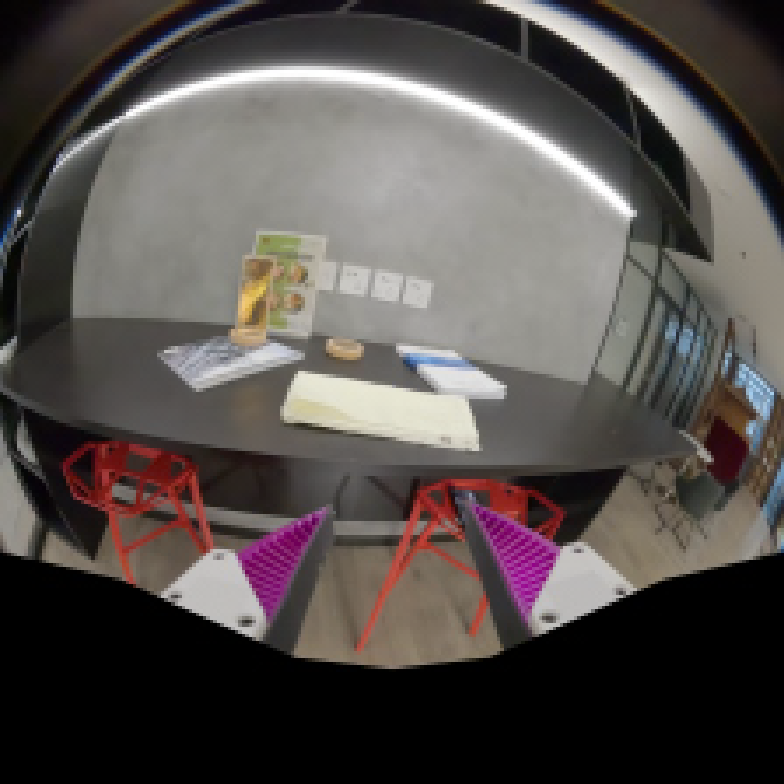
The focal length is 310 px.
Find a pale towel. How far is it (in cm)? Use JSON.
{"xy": [320, 400], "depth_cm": 50.1}
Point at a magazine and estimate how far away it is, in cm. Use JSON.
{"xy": [215, 362], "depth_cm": 59.0}
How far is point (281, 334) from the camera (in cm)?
86.8
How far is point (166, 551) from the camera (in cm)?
99.1
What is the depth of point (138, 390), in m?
0.43
